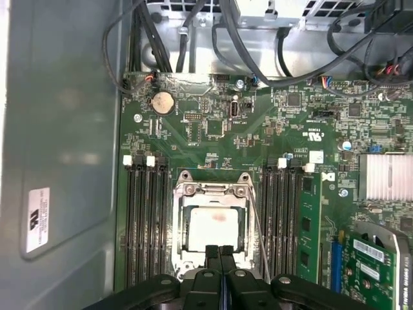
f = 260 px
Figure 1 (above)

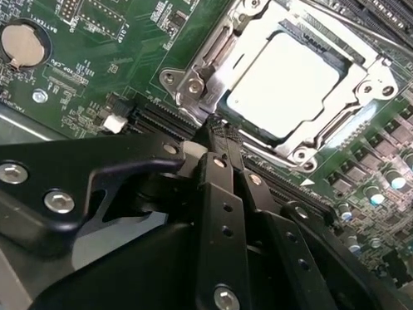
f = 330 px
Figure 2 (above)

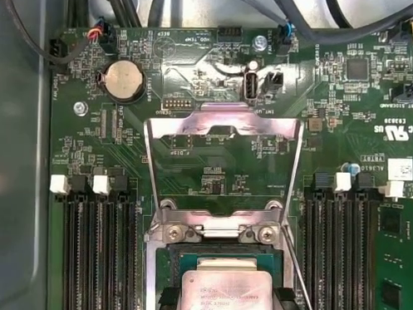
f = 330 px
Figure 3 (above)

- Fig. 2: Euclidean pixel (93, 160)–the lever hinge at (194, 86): 8.6 centimetres.
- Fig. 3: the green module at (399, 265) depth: 14.4 centimetres.
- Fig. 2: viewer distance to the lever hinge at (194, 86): 16.1 centimetres.
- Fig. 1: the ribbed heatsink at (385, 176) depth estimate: 22.9 centimetres.
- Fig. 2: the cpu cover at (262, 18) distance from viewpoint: 14.2 centimetres.
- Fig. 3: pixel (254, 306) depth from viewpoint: 15.0 centimetres.
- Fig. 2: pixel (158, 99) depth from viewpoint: 17.1 centimetres.
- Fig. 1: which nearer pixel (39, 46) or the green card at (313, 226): Pixel (39, 46).
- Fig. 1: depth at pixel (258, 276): 11.3 centimetres.
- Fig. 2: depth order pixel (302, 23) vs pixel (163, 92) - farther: Pixel (163, 92).
